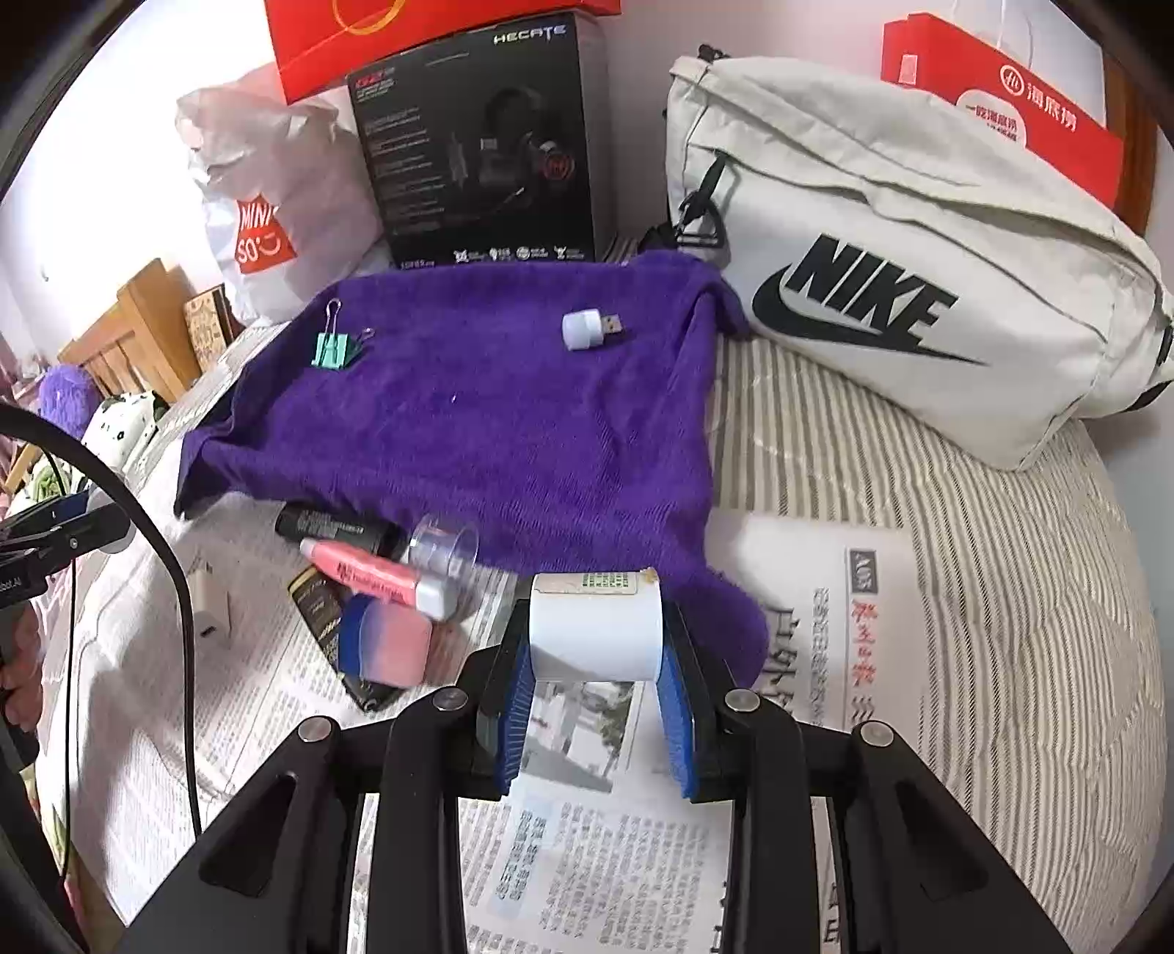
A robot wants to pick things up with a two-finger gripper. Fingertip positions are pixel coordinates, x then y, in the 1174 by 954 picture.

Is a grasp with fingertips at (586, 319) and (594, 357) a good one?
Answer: Yes

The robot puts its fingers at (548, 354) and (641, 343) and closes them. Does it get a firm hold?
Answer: No

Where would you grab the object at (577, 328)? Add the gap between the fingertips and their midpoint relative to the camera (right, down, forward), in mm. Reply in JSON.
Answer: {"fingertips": [[548, 342], [638, 331]], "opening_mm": 56, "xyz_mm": [-2, -101, 269]}

